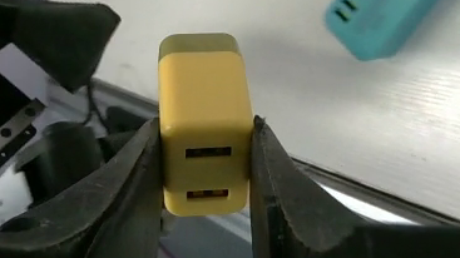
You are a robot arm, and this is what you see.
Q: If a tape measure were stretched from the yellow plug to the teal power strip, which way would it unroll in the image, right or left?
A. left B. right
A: B
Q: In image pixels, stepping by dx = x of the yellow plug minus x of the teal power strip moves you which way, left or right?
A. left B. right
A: A
